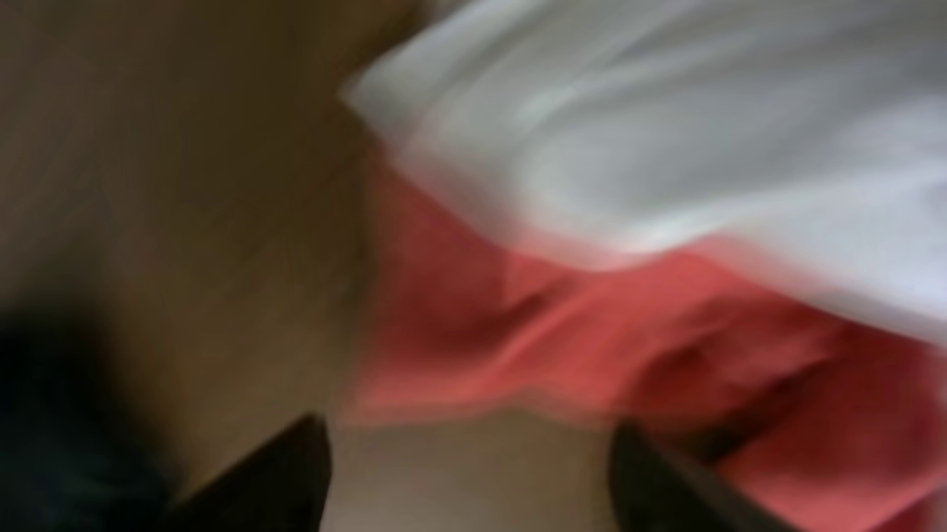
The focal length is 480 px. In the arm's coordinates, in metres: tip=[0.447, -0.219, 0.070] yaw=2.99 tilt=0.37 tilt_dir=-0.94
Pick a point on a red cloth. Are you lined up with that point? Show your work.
Red cloth: at (659, 342)
Spot straight below the gripper: (518, 349)
Gap right in the image ≈ 0.041 m
Gap up in the image ≈ 0.004 m
Image right, in the arm's axes = (cos(yaw), sin(yaw)) = (cos(2.99), sin(2.99)) = (-0.989, 0.151)
Image up, in the arm's axes = (-sin(yaw), cos(yaw)) = (-0.151, -0.989)
Move = gap right × image right + gap up × image up = 0.041 × (-0.989, 0.151) + 0.004 × (-0.151, -0.989) = (-0.041, 0.002) m
New position = tip + move = (0.447, -0.219) + (-0.041, 0.002) = (0.406, -0.217) m
Length of the move = √((-0.041)² + 0.002²) = 0.041 m
Lined up (within 0.02 m)? 0.041 ≥ 0.02, so no
